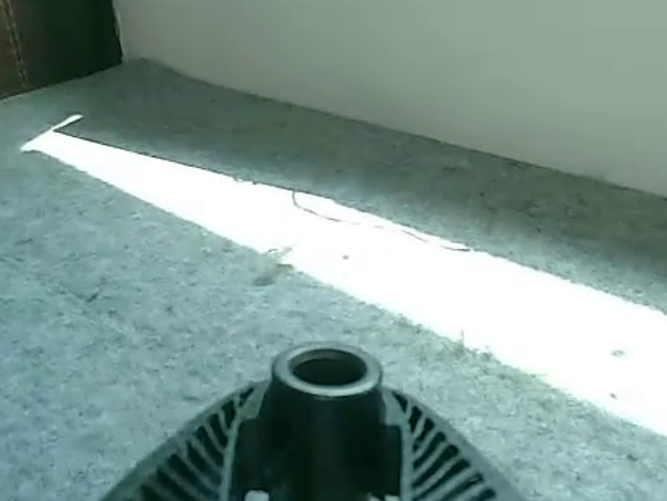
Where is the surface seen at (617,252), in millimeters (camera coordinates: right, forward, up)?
(165, 394, -1)

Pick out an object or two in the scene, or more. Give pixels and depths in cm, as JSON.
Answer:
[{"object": "sleeve", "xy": [322, 446], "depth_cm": 11.2}, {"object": "pale wall", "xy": [541, 11], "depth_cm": 45.7}]

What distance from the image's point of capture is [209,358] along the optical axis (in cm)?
33.2

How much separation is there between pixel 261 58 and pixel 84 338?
1.205ft

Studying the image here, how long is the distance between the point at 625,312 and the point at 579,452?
103mm

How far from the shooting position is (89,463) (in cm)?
28.0

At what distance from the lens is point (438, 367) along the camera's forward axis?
31.9 cm

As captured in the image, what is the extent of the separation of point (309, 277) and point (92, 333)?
0.384ft

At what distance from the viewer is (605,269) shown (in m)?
0.380

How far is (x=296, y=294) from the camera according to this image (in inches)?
14.76

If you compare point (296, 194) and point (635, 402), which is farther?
point (296, 194)

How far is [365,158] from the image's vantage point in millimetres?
522

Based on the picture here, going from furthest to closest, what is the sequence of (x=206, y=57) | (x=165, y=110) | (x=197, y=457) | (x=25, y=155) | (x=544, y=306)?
(x=206, y=57)
(x=165, y=110)
(x=25, y=155)
(x=544, y=306)
(x=197, y=457)

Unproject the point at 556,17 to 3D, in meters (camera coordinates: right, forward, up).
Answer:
(0.146, 0.453, 0.153)

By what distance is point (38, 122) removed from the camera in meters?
0.610

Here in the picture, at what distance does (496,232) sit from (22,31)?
0.550m

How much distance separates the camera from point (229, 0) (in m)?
0.634

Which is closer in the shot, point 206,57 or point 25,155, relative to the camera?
point 25,155
